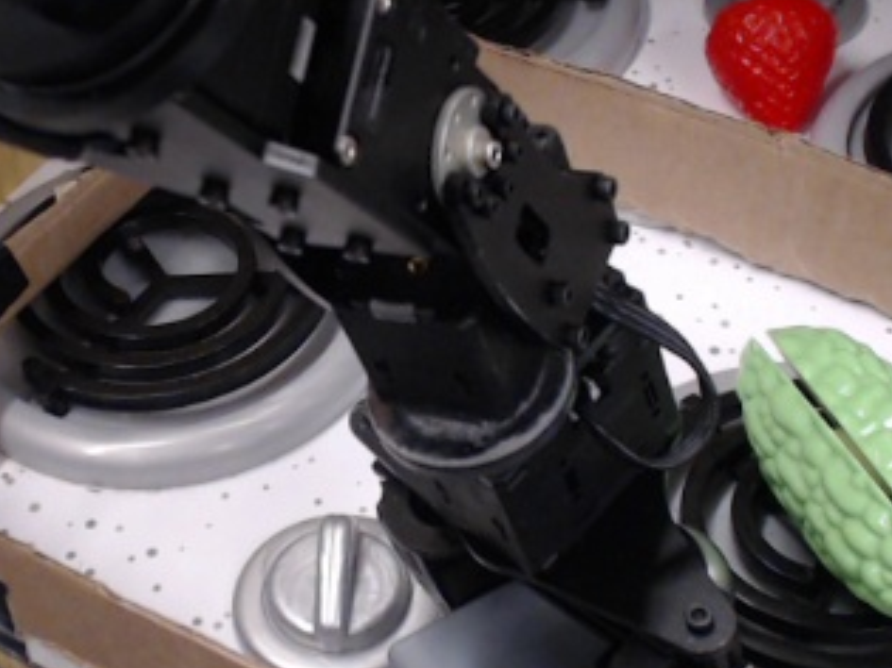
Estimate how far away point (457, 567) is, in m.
0.393
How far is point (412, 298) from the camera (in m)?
0.287
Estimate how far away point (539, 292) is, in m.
0.285
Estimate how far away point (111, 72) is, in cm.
19.0
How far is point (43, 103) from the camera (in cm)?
19.3
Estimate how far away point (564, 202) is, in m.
0.289
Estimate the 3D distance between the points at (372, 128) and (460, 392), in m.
0.076
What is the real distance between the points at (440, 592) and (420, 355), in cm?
11.3
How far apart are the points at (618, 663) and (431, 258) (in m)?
0.099
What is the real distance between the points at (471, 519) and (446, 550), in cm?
4.7
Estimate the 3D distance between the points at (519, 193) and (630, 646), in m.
0.111
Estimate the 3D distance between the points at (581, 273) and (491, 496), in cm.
4.8
